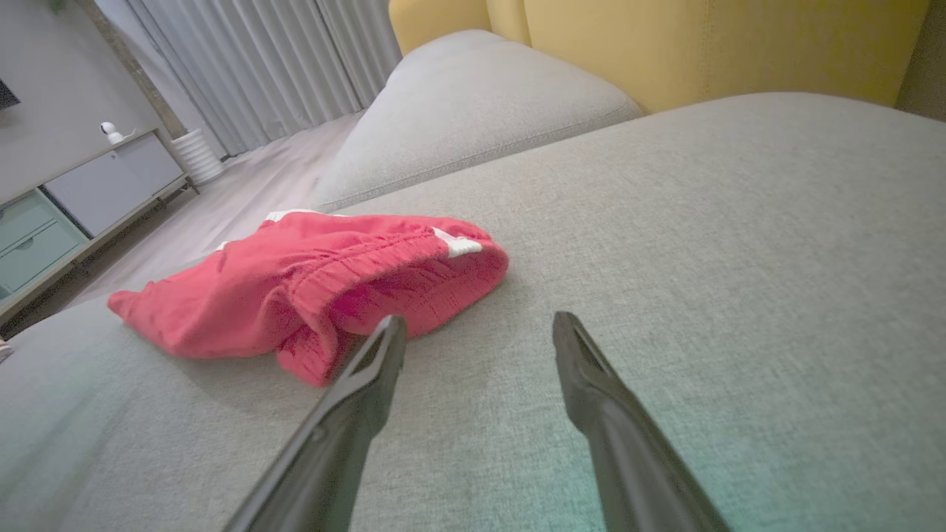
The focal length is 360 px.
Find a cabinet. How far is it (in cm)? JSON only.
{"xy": [66, 200], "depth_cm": 170.6}
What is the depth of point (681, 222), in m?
0.202
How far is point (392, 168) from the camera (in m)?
0.549
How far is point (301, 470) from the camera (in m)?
0.062
